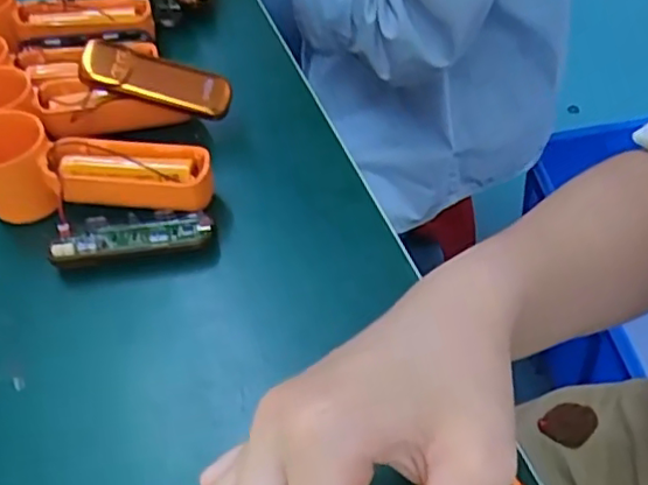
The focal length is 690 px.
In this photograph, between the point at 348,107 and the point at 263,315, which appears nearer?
the point at 263,315

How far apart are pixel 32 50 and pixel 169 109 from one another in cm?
10.5

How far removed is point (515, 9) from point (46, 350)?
0.506 meters

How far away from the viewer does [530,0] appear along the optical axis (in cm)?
63.8

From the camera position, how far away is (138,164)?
375 mm

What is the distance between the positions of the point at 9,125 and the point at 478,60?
1.413ft

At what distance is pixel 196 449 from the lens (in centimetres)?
29.3

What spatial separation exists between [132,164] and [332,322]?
0.462ft

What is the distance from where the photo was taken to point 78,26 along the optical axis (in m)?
0.466

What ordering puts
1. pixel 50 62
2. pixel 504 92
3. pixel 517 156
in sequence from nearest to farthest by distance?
pixel 50 62 → pixel 504 92 → pixel 517 156

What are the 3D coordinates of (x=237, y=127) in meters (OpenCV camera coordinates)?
(-0.054, -0.072, 0.447)

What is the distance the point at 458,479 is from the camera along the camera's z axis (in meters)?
0.184

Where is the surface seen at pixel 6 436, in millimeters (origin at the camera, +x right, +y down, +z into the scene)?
(-139, 86, 305)

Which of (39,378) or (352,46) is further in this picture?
(352,46)

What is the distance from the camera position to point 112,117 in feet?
1.357

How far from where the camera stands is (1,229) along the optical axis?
15.33 inches

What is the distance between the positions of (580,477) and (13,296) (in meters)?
0.352

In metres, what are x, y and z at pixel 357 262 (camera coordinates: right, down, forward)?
(0.018, 0.011, 0.354)

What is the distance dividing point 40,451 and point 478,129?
0.545m

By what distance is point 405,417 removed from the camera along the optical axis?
0.187 metres

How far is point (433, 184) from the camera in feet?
2.352

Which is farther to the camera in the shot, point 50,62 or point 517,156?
point 517,156

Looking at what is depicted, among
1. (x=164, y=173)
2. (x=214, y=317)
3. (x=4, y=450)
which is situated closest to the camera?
(x=4, y=450)
